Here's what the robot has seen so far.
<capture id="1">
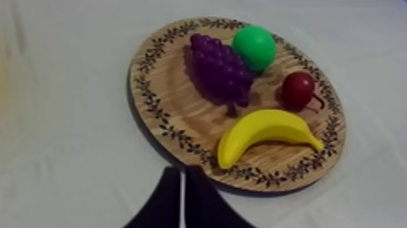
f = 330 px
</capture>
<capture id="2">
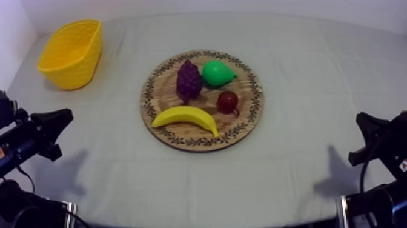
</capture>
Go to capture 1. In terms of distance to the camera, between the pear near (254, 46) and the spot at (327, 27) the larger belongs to the spot at (327, 27).
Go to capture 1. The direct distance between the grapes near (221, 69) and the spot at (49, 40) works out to 27.0 centimetres.
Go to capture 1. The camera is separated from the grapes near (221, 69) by 42.1 centimetres.
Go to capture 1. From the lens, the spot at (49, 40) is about 46.0 centimetres away.
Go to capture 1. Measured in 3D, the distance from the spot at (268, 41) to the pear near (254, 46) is 2.5 centimetres.
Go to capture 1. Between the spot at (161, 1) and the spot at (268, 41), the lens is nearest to the spot at (268, 41).
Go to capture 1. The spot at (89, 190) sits 32.3 centimetres from the camera.
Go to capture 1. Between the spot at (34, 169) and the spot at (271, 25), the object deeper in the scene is the spot at (271, 25).
